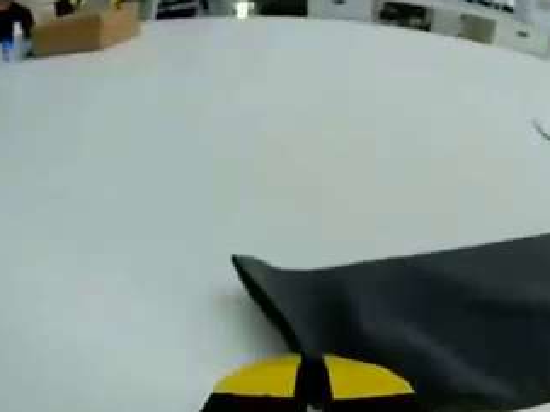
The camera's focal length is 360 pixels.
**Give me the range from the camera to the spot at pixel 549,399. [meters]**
It's 0.116 metres away.

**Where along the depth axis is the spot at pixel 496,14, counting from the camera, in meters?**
I'd estimate 1.812 metres.

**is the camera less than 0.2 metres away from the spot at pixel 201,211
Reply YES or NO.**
NO

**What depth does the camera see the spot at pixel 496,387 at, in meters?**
Estimated at 0.126 metres.

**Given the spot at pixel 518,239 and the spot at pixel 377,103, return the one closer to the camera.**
Closer: the spot at pixel 518,239

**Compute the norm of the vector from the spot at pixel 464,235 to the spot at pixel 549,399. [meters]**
0.121 metres or so.

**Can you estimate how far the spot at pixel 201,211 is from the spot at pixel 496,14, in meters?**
2.507 metres or so.

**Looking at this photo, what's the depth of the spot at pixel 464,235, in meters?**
Roughly 0.211 metres.

